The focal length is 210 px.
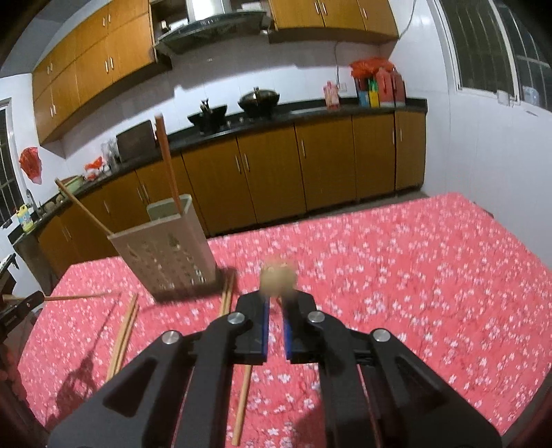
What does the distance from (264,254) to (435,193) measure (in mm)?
1820

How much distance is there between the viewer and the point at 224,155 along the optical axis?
50.65 inches

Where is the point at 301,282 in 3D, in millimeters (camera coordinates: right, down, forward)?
(38, 84, 303)

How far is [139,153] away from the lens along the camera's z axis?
160.4 centimetres

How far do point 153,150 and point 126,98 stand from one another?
0.699 meters

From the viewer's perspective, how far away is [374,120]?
1.273m

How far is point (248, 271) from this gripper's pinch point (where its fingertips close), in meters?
0.221

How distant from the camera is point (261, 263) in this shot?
0.355 meters

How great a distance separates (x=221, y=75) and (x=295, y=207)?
131.3cm

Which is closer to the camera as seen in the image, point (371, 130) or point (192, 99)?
point (371, 130)

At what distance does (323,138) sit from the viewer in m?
1.315

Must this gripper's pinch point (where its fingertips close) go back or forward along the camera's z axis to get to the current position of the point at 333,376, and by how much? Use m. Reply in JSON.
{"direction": "back", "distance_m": 0.082}

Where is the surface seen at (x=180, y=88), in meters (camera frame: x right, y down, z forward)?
(-0.831, -1.202, 1.449)

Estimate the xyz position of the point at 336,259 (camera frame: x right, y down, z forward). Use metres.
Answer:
(0.098, 0.056, 0.330)

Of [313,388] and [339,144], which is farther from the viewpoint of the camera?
[339,144]

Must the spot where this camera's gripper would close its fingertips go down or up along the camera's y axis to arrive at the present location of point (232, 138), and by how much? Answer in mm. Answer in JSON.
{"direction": "up", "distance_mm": 583}

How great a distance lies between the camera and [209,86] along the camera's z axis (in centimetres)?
148.7

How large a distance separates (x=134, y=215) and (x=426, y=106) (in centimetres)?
251.6

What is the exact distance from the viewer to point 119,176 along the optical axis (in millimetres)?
1214

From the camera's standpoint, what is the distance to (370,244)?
0.343 meters

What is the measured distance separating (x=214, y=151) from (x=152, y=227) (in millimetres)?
1160

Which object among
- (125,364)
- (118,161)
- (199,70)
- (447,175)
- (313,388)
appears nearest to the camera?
(313,388)

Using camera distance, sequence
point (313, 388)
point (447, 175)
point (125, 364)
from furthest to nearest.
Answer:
point (447, 175), point (125, 364), point (313, 388)

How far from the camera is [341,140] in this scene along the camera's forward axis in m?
1.331

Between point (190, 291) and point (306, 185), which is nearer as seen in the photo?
point (190, 291)

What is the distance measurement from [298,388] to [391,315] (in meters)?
0.142

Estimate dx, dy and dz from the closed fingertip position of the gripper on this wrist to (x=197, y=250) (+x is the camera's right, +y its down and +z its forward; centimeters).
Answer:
(-10.5, -0.2, 13.8)
